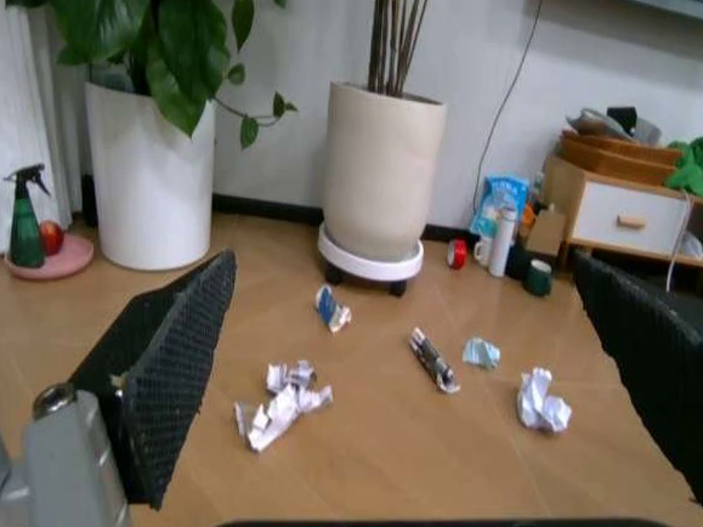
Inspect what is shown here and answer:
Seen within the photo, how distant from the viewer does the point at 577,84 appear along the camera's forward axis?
5.695 ft

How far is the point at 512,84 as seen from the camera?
1.706m

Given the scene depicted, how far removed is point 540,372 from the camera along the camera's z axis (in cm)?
98.8

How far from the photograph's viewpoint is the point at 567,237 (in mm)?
1609

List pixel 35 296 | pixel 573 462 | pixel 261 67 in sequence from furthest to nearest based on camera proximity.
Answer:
pixel 261 67 → pixel 35 296 → pixel 573 462

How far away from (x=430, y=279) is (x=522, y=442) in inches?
26.75

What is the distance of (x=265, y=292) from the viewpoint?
127.2 centimetres

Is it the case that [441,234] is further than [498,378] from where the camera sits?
Yes

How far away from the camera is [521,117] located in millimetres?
1748

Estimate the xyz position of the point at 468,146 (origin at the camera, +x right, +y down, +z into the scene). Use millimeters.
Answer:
(533, -401, 1761)

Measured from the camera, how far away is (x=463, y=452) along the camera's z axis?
872mm

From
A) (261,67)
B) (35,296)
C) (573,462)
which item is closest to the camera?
(573,462)

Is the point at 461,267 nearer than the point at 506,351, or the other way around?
the point at 506,351

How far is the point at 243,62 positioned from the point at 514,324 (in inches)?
51.10

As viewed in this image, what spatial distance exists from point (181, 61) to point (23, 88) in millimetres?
492

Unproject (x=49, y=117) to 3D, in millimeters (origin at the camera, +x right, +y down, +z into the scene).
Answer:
(-924, -336, 1203)

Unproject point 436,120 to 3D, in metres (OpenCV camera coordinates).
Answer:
(0.272, -0.342, 1.235)

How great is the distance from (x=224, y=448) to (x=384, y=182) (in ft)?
2.420

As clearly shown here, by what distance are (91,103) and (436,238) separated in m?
1.403

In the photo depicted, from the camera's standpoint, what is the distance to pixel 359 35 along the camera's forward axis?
5.266 ft

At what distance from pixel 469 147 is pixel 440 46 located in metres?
0.358

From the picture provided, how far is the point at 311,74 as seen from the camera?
1.630m
